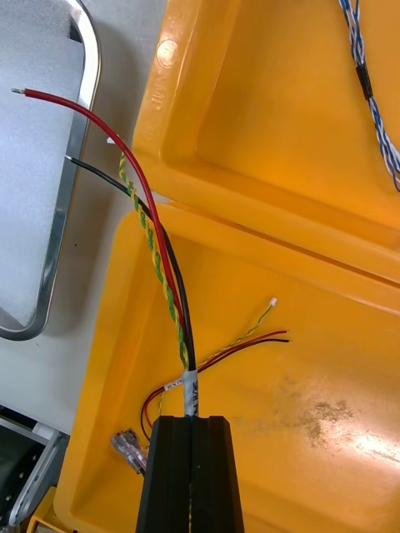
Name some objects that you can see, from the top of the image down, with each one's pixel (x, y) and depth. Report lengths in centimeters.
1. metal tray: [82, 29]; 18.9 cm
2. blue white twisted cable: [358, 62]; 18.7 cm
3. yellow plastic bin: [255, 115]; 21.2 cm
4. yellow plastic bin: [313, 418]; 27.6 cm

